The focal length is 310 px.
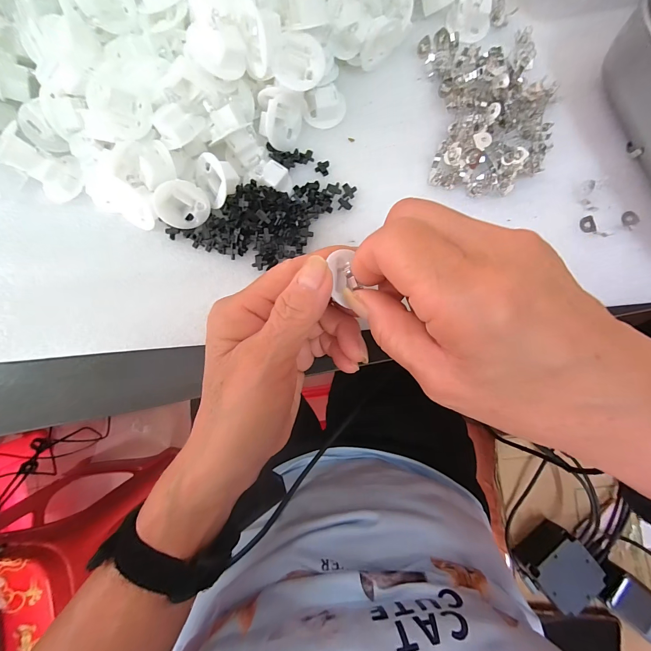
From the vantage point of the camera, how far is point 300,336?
0.483ft

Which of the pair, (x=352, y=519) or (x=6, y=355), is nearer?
(x=6, y=355)

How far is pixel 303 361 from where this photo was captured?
0.200 metres

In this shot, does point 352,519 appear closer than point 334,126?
No

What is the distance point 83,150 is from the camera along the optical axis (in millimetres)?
206

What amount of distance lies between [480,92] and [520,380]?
0.731 feet

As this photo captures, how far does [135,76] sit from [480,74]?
229 millimetres

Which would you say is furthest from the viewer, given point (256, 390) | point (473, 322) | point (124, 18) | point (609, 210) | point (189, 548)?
point (609, 210)

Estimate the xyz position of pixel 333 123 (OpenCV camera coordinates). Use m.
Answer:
(0.006, -0.146, 0.225)

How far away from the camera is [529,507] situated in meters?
0.476

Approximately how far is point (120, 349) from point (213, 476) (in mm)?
117

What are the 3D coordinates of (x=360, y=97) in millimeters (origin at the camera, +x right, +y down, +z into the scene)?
(26, -168, 230)

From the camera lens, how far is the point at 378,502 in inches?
10.72

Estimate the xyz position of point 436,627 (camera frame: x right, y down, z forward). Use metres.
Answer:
(0.064, 0.176, 0.181)

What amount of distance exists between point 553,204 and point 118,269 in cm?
31.2

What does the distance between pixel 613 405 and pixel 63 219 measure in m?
0.313

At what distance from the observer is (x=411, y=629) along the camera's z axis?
18.2 cm

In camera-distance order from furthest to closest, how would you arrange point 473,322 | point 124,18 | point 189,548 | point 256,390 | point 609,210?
point 609,210 → point 124,18 → point 189,548 → point 256,390 → point 473,322

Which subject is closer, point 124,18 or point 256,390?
point 256,390

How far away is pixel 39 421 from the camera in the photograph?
0.704 ft

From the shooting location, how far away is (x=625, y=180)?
0.226 meters

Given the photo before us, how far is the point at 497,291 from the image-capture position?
9.4cm

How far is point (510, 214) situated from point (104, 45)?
0.291 meters
